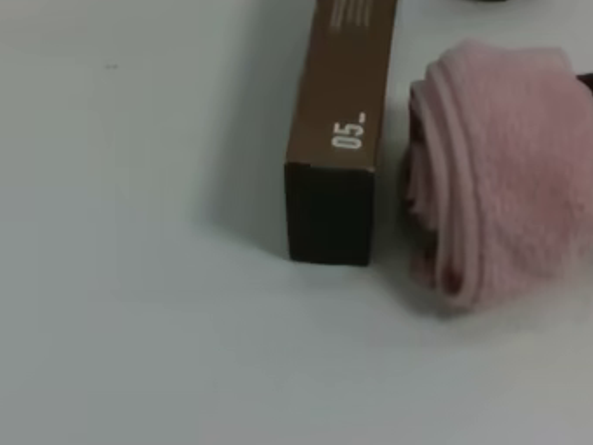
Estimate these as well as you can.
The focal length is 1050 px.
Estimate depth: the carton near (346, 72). The distance from the camera to the carton near (346, 72) is 39.9 cm.
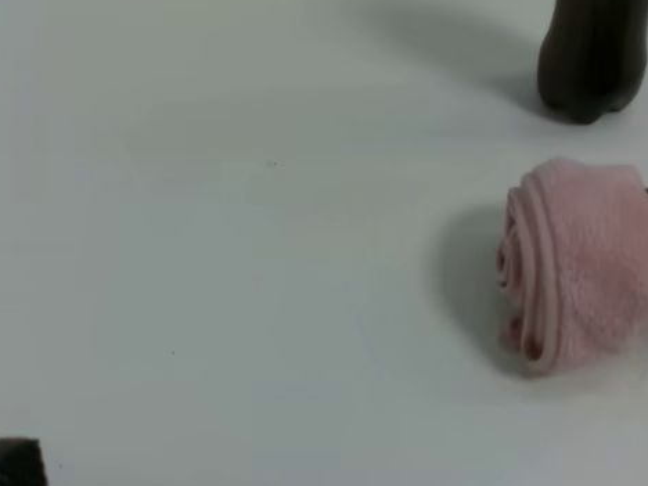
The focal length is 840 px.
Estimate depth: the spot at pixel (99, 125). The distance from the camera to the spot at pixel (99, 125) is 53.6 cm.
